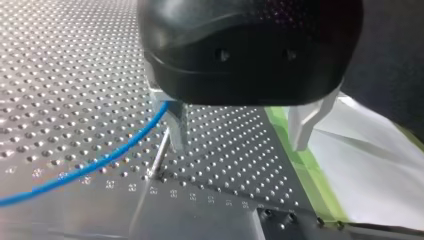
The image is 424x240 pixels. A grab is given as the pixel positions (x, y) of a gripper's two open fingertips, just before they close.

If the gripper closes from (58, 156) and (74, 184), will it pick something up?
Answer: No

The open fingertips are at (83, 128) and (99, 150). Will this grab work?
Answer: No

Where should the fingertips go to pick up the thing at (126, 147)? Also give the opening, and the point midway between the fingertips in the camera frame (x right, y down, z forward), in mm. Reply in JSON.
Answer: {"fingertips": [[68, 113], [157, 153]], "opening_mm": 75, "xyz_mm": [-79, 3, 237]}

